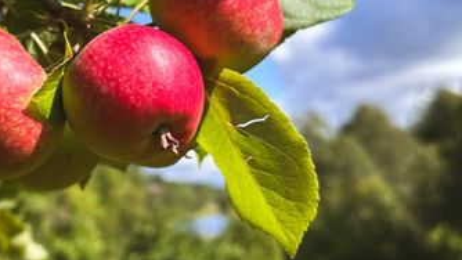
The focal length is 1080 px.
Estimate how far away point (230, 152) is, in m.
0.44
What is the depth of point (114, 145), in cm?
41.4
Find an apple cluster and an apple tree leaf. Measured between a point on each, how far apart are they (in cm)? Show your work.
Apple cluster: at (103, 75), depth ~ 40.5 cm
Apple tree leaf: at (259, 159), depth ~ 43.7 cm
Offset across the image ~ 7.0 cm
Depth offset = 43.7 - 40.5 = 3.2 cm
Distance = sqrt(offset across the image**2 + depth offset**2) = sqrt(7.0**2 + 3.2**2) = 7.7 cm
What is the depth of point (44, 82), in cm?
41.7
